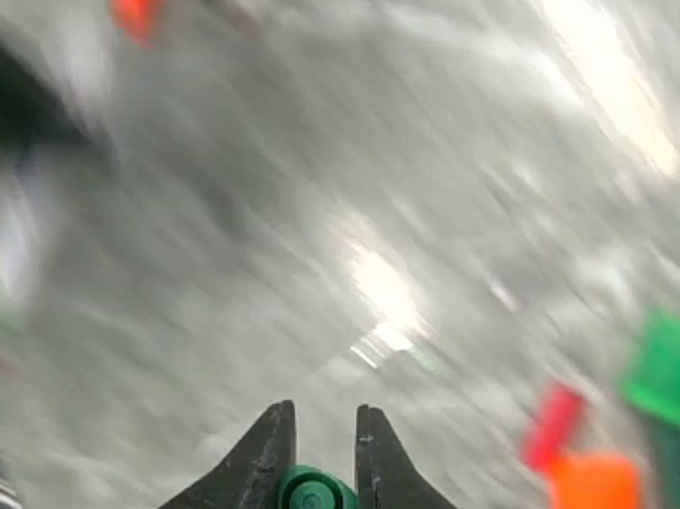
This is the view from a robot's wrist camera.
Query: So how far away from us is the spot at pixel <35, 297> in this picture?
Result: Approximately 13.9 inches
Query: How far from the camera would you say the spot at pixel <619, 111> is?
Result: Approximately 10.1 inches
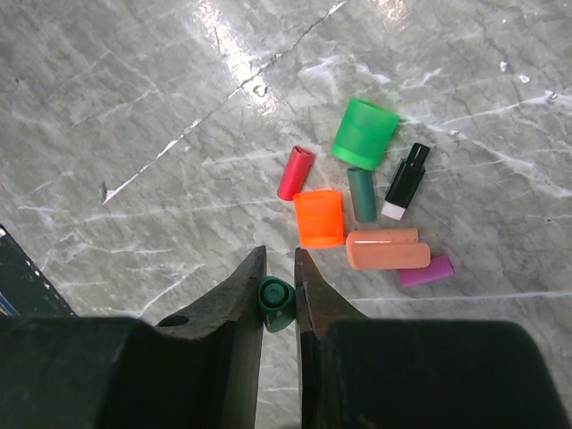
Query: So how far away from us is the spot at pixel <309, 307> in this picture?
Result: Approximately 3.3 inches
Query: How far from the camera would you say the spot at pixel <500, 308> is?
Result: Approximately 8.0 inches
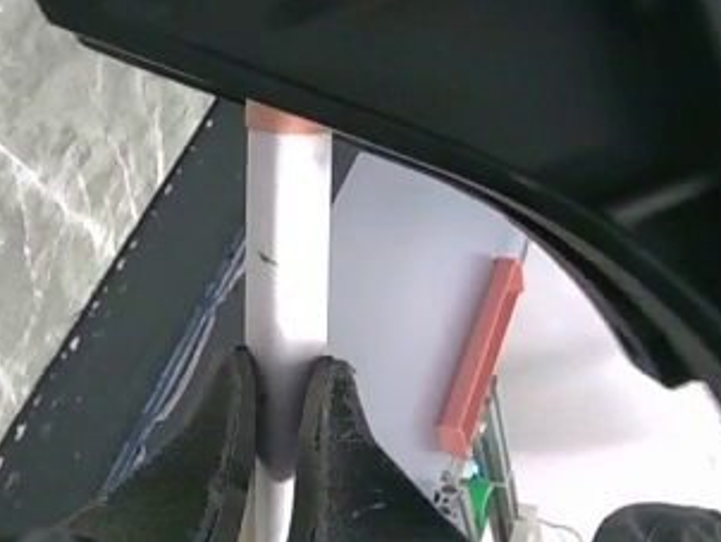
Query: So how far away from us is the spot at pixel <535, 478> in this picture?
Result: Approximately 62.5 inches
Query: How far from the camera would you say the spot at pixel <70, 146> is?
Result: Approximately 13.0 inches
